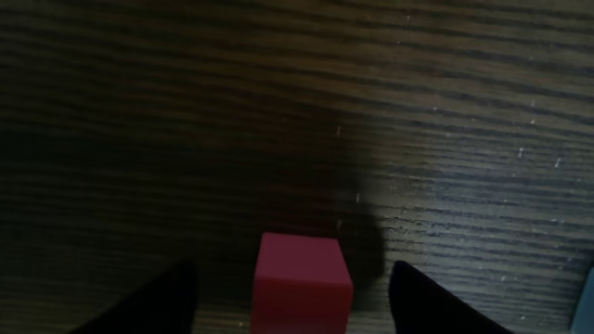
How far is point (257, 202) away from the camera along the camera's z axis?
0.330 ft

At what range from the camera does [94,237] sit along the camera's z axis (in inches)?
4.04

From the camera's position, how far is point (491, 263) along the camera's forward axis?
10.5 cm

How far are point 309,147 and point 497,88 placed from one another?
6.2cm

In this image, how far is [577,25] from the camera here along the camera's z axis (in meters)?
0.09

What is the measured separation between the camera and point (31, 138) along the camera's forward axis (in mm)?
96

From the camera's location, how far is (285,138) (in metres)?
0.10

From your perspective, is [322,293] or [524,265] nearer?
[322,293]

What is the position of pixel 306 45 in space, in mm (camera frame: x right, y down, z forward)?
(5, -37, 91)

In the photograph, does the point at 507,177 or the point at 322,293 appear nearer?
the point at 322,293

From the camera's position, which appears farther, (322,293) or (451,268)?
(451,268)

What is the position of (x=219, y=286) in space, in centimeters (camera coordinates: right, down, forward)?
(-2.5, 4.2, 10.6)

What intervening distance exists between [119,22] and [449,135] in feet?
0.36

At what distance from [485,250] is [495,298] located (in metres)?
0.02

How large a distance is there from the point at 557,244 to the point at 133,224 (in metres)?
0.15

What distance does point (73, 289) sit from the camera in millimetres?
106

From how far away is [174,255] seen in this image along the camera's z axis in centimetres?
10.4
